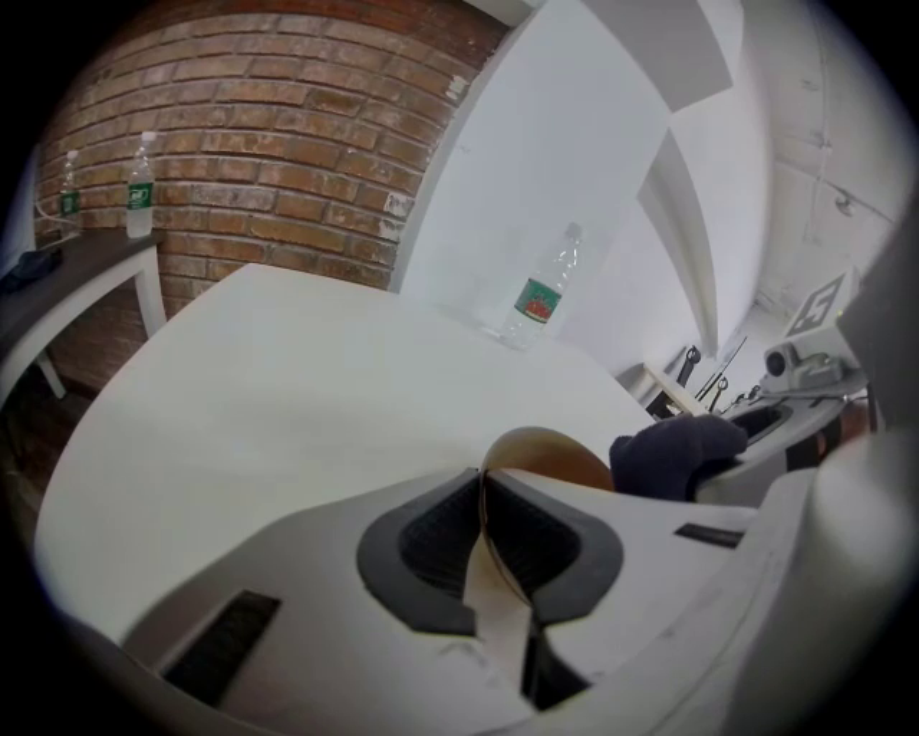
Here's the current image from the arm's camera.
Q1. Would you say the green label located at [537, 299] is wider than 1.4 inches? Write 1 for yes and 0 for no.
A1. 1

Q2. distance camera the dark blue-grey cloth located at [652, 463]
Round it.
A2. 3 inches

